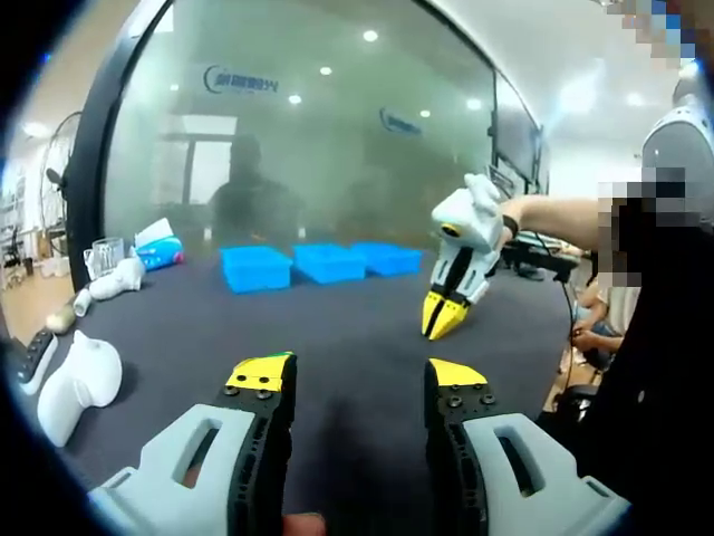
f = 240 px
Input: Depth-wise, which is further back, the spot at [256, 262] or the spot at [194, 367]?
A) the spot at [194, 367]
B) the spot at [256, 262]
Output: B) the spot at [256, 262]
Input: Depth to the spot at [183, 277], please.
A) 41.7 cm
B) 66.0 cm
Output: A) 41.7 cm
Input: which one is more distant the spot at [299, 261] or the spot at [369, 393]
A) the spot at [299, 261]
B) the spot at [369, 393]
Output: A) the spot at [299, 261]
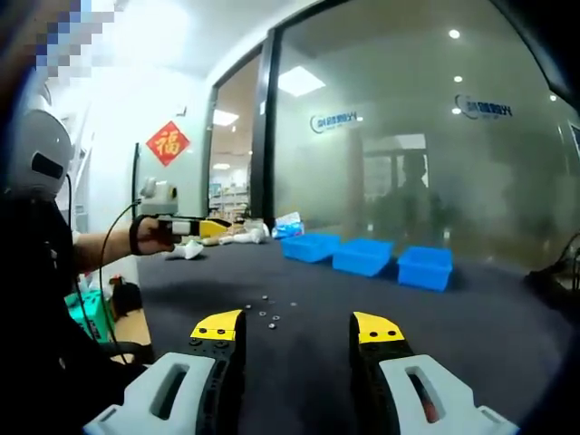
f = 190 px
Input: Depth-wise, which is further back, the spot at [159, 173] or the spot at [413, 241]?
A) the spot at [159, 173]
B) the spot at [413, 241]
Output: A) the spot at [159, 173]
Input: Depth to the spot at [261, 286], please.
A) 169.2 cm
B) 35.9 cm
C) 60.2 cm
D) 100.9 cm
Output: B) 35.9 cm
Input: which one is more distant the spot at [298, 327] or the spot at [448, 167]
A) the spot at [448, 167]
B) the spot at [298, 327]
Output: A) the spot at [448, 167]
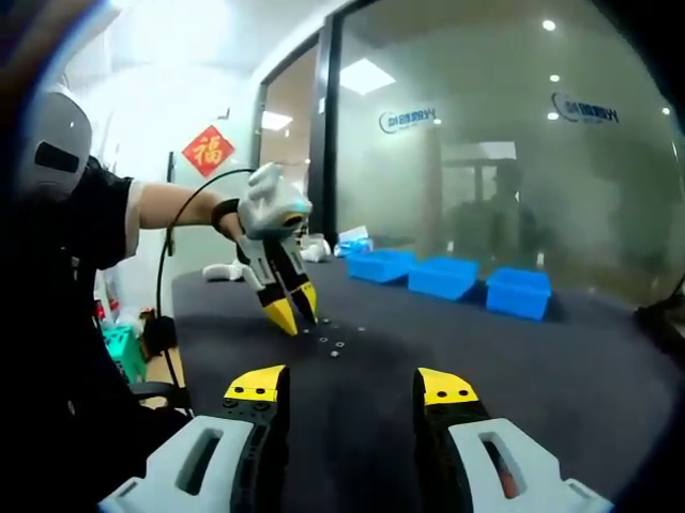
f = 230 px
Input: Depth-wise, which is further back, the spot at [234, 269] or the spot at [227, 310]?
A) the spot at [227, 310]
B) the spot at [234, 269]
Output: B) the spot at [234, 269]
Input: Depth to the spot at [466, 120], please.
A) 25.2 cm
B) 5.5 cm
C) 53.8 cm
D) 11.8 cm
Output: C) 53.8 cm
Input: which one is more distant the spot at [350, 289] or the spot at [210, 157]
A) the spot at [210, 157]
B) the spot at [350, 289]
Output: A) the spot at [210, 157]
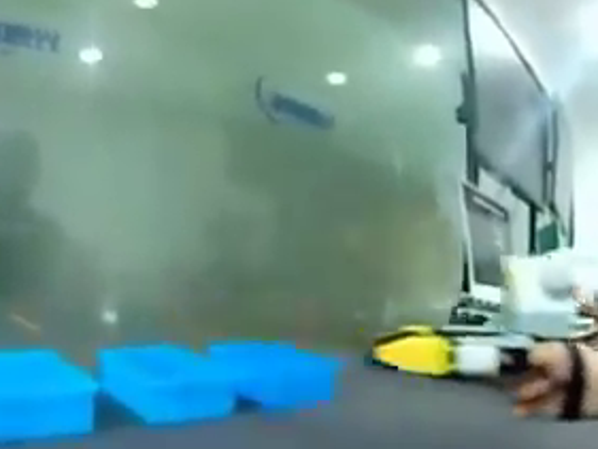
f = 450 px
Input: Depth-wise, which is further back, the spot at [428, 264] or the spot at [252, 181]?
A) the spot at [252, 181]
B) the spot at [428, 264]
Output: B) the spot at [428, 264]
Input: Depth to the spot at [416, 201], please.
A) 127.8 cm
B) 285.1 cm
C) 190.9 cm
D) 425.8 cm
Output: A) 127.8 cm
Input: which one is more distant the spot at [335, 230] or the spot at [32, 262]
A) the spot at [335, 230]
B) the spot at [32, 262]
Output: A) the spot at [335, 230]
